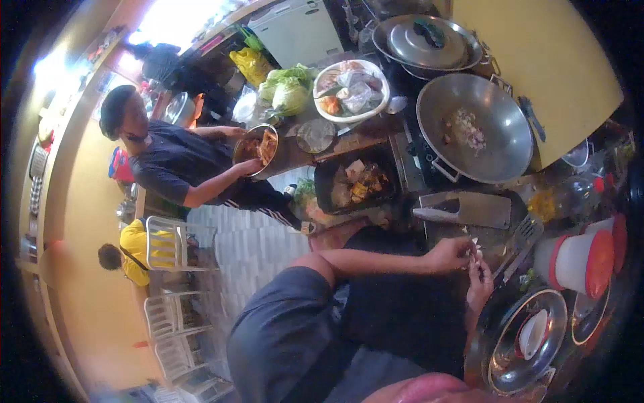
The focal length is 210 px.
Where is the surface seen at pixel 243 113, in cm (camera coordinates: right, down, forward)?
(-40.5, -43.5, 87.8)

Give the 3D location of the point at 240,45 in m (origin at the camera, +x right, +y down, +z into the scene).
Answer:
(-0.954, -1.738, 1.623)

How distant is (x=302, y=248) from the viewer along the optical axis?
1533mm

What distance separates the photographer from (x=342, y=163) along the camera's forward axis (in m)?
1.167

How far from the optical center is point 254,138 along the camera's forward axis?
3.040ft

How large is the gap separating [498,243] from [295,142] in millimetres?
853

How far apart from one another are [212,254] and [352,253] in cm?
192.3

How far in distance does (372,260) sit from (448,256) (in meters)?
0.161

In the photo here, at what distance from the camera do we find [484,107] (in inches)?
19.39

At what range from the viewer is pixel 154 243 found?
1111mm

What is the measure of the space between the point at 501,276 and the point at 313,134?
0.872 m

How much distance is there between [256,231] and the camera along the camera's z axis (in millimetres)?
1688

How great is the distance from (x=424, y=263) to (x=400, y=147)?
0.510 metres

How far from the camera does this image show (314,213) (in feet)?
4.716

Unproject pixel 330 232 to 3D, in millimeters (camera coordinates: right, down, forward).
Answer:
(29, 218, 1532)

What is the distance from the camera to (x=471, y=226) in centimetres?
42.8

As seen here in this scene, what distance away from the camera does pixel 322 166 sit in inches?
46.87

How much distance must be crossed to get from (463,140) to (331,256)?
0.559 meters
